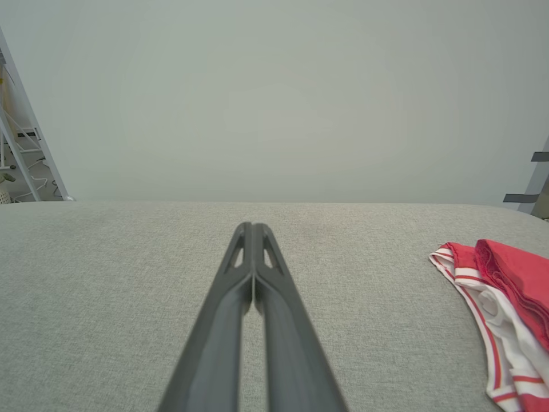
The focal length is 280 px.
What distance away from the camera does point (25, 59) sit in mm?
604

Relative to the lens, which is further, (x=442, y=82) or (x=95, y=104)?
(x=95, y=104)

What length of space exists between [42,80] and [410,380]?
2.969ft

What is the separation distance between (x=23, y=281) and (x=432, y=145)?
713 millimetres

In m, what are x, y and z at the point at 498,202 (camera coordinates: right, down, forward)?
(0.474, -0.007, 0.640)

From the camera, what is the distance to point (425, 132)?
0.587 m

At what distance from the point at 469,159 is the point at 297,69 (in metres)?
0.391

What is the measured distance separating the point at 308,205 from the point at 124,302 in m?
0.316

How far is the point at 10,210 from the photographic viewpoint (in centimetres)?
48.4

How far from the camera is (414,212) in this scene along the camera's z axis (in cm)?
44.8

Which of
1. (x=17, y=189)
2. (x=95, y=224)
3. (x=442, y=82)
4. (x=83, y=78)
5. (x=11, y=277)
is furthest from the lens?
(x=17, y=189)

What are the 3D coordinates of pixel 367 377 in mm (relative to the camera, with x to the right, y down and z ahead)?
(68, 127, 214)

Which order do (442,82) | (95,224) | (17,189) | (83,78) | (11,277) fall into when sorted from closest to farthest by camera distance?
(11,277)
(95,224)
(442,82)
(83,78)
(17,189)

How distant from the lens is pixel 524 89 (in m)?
0.530

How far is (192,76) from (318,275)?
497 millimetres

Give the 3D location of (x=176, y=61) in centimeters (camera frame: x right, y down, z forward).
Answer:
(-20.6, -30.6, 57.1)

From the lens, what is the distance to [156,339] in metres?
0.237

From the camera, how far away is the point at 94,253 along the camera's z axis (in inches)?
13.46

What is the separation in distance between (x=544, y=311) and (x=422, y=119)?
445 mm

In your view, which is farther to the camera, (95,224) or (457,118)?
(457,118)

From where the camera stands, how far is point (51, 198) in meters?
1.400

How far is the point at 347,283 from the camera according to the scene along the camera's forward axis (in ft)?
0.975
